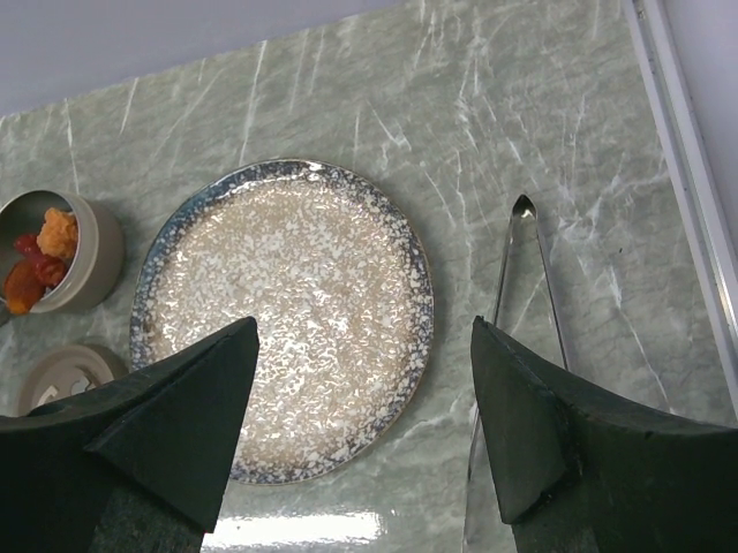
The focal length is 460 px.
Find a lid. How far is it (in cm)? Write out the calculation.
Pixel: (73, 369)
Opposite edges: (22, 389), (113, 353)
Size in pixels = √((113 − 22)² + (389 − 353)²) = 98 px
Real size ≈ 9.6 cm
Distance = focal length × real size ÷ size in pixels = 460 × 9.6 ÷ 98 = 45.1 cm
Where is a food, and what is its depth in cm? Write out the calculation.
Pixel: (58, 241)
Opposite edges: (53, 256), (66, 214)
Size in pixels = √((66 − 53)² + (256 − 214)²) = 44 px
Real size ≈ 3.9 cm
Distance = focal length × real size ÷ size in pixels = 460 × 3.9 ÷ 44 = 40.8 cm
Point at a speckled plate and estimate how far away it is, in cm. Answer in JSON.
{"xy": [295, 244], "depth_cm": 39.9}
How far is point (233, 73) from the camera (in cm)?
45.7
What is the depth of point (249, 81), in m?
0.451
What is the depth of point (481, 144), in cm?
38.7
